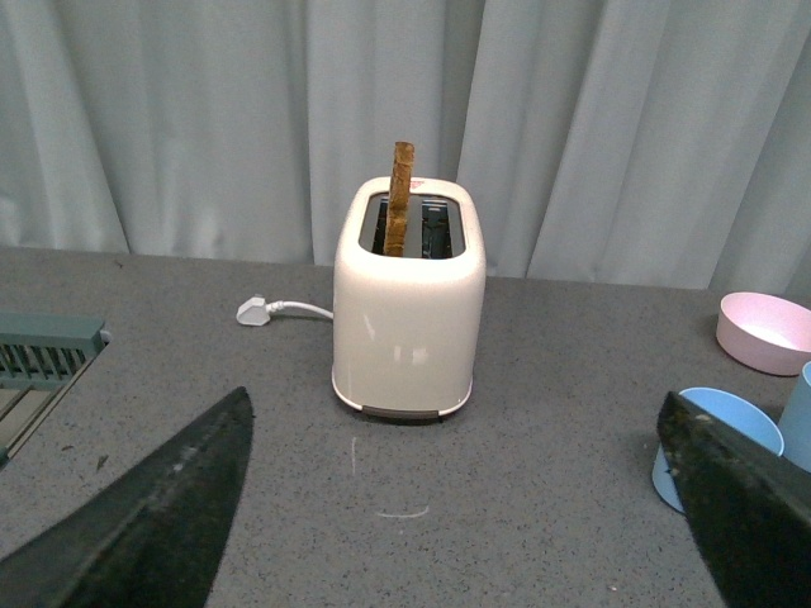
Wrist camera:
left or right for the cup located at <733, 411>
right
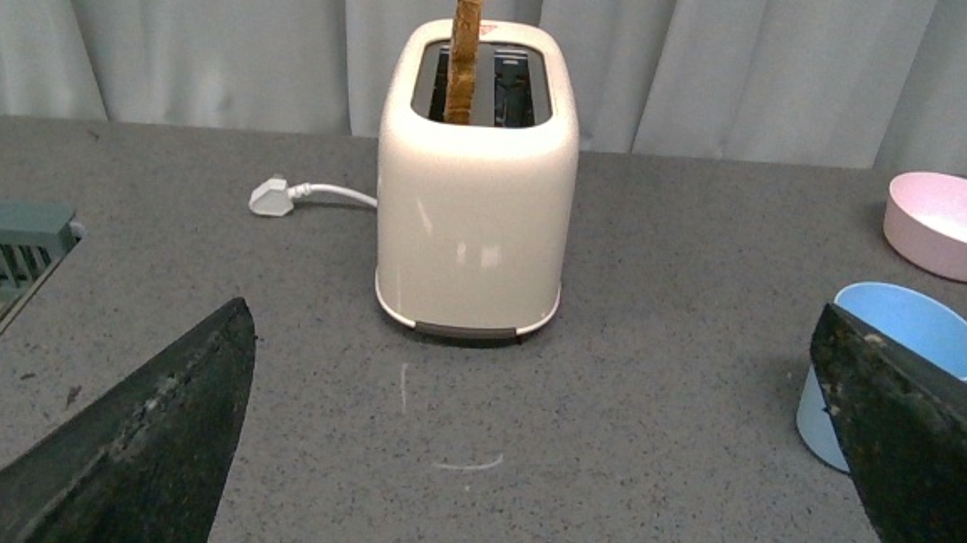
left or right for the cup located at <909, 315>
right
